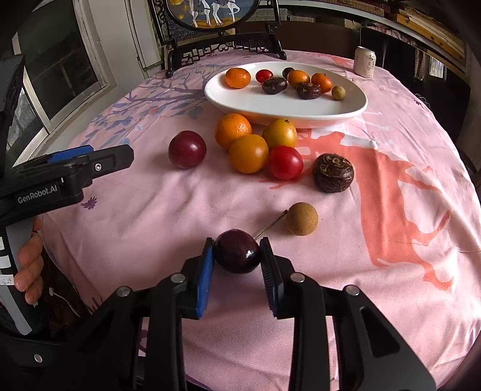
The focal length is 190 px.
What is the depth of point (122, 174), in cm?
20.7
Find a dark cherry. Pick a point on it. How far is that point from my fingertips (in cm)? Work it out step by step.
Where the fingertips would meet: at (239, 247), depth ≈ 12.9 cm
Dark cherry: at (236, 250), depth ≈ 10.6 cm
Ahead = object depth − fingertip depth = 10.6 − 12.9 = -2.3 cm
Right of the fingertips ≈ -0.2 cm
Down from the fingertips ≈ -0.5 cm
Straight-line distance = √(ahead² + right² + down²) = √((-2.3)² + (-0.2)² + (-0.5)²) = 2.4 cm
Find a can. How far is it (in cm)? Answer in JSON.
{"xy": [364, 65], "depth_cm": 32.0}
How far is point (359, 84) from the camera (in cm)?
28.6
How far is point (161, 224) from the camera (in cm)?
15.4
